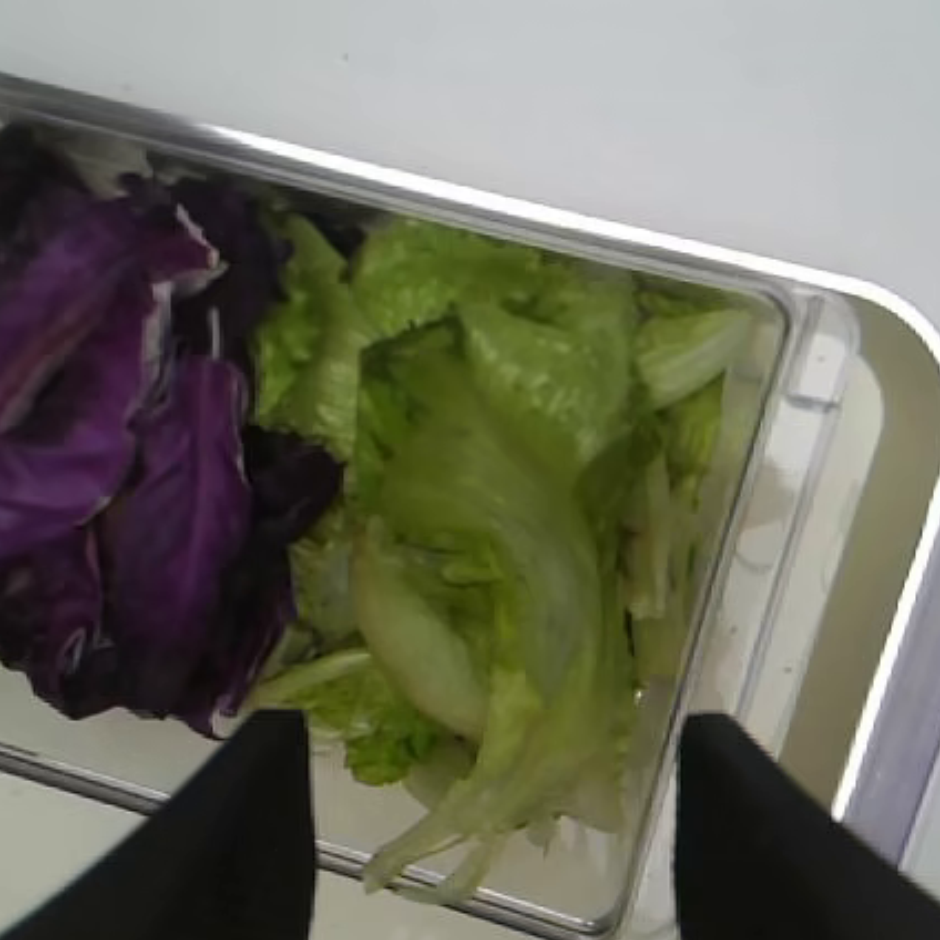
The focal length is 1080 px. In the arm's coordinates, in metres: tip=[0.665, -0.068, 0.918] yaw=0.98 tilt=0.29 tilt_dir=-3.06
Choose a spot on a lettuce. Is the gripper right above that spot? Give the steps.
Lettuce: at (493, 488)
Spot straight below the gripper: (580, 591)
Offset right in the picture: about -0.018 m
Offset up in the picture: about 0.021 m
Picture right, in the arm's axes = (cos(yaw), sin(yaw)) = (cos(0.98), sin(0.98)) = (0.557, 0.830)
Picture up, in the arm's axes = (-sin(yaw), cos(yaw)) = (-0.830, 0.557)
Move = offset right * picture right + offset up * picture up = -0.018 * (0.557, 0.830) + 0.021 * (-0.830, 0.557) = (-0.027, -0.003) m
New position = tip + move = (0.665, -0.068) + (-0.027, -0.003) = (0.638, -0.071) m
Distance to move = sqrt((-0.027)^2 + (-0.003)^2) = 0.027 m
Lined up (within 0.02 m)? 0.027 >= 0.02, so no
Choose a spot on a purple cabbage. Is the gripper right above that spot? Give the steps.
Purple cabbage: at (72, 488)
Spot straight below the gripper: (580, 591)
Offset right in the picture: about -0.113 m
Offset up in the picture: about 0.016 m
Picture right, in the arm's axes = (cos(yaw), sin(yaw)) = (cos(0.98), sin(0.98)) = (0.557, 0.830)
Picture up, in the arm's axes = (-sin(yaw), cos(yaw)) = (-0.830, 0.557)
Move = offset right * picture right + offset up * picture up = -0.113 * (0.557, 0.830) + 0.016 * (-0.830, 0.557) = (-0.076, -0.085) m
New position = tip + move = (0.665, -0.068) + (-0.076, -0.085) = (0.589, -0.153) m
Distance to move = sqrt((-0.076)^2 + (-0.085)^2) = 0.114 m
Lined up (within 0.02 m)? 0.114 >= 0.02, so no
